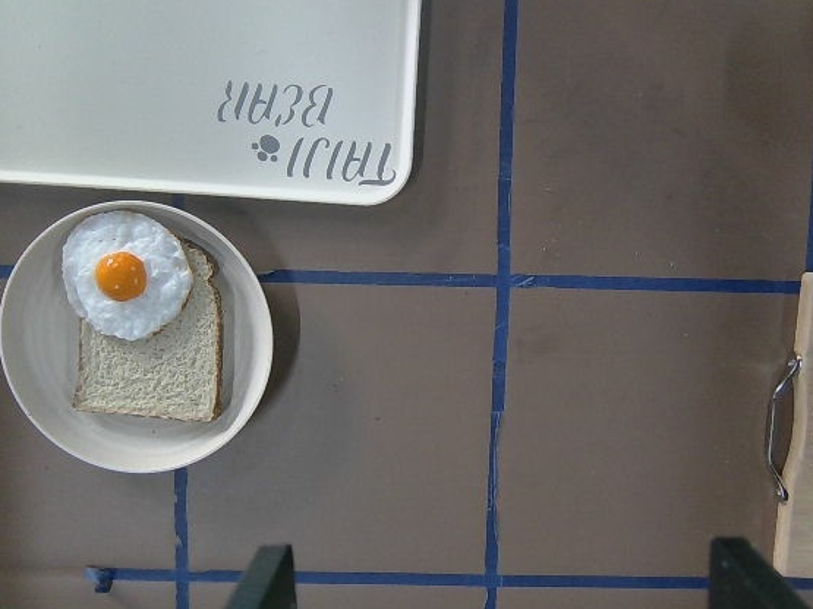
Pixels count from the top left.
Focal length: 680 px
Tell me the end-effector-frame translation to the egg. Left: 9.4 inches / up: 2.2 inches / forward: 12.7 inches
